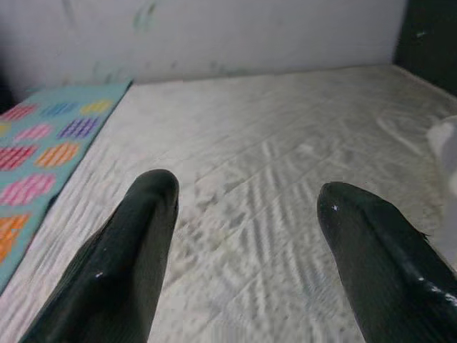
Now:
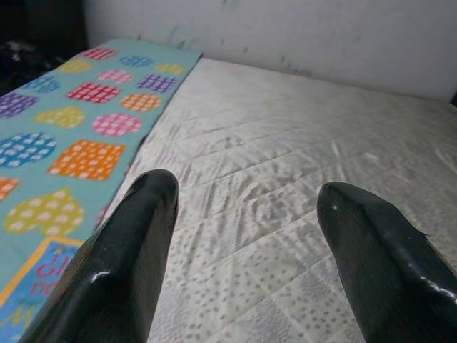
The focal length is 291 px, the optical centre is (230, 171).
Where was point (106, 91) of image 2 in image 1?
[21, 153]
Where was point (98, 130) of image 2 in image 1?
[5, 201]
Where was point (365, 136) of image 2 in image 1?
[300, 126]
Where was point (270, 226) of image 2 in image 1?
[185, 265]
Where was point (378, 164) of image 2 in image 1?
[313, 155]
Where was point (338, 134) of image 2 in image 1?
[271, 132]
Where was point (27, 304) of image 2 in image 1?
out of view
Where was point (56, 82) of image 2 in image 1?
out of view
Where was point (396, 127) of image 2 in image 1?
[335, 106]
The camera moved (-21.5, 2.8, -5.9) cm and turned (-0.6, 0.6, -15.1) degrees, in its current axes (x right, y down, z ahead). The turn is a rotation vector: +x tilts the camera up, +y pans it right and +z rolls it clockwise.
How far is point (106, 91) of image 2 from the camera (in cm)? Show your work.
Match in image 1: (21, 153)
Lens distortion: small
Without the rotation = (21, 153) rotated by (0.6, -0.6, 15.1) degrees = (28, 95)
Disparity in x = 28 - 106 = -78 px
Pixels from centre = 28 - 230 = -202 px
Depth = (focal length · move right - pixels from centre · move ahead) / disparity = (291 · (-21.5) - (-202) · (-5.9)) / (-78) = (-6256.5 - 1191.8) / (-78) = -7448.3 / (-78) = 95.5 cm
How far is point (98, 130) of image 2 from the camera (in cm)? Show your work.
Match in image 1: (5, 201)
Lens distortion: small
Without the rotation = (5, 201) rotated by (0.6, -0.6, 15.1) degrees = (0, 138)
Disparity in x = 0 - 98 = -98 px
Pixels from centre = 0 - 230 = -230 px
Depth = (focal length · move right - pixels from centre · move ahead) / disparity = (291 · (-21.5) - (-230) · (-5.9)) / (-98) = (-6256.5 - 1357) / (-98) = -7613.5 / (-98) = 77.7 cm
